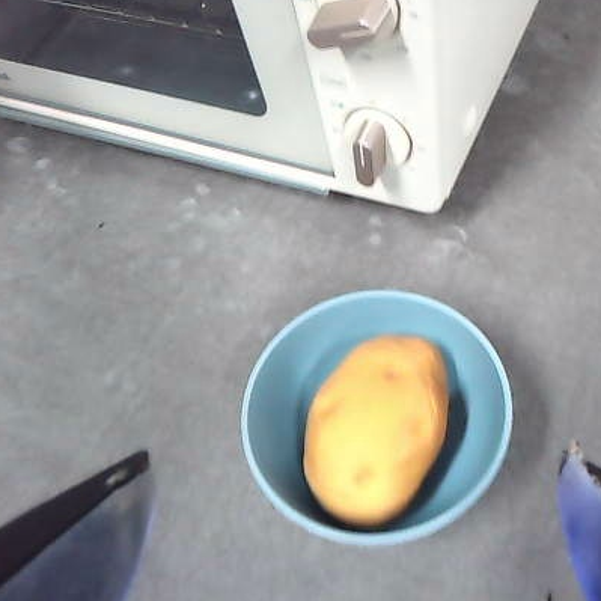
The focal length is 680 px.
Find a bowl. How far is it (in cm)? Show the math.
Location: (277, 413)
Edge pixels: (241, 417), (511, 417)
Size in pixels = 511 - 241 = 270 px
Actual size ≈ 11.9 cm
Distance = focal length × actual size / size in pixels = 680 × 11.9 / 270 = 30.0 cm
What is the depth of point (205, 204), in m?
0.444
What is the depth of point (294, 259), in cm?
41.4
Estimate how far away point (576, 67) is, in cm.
46.0
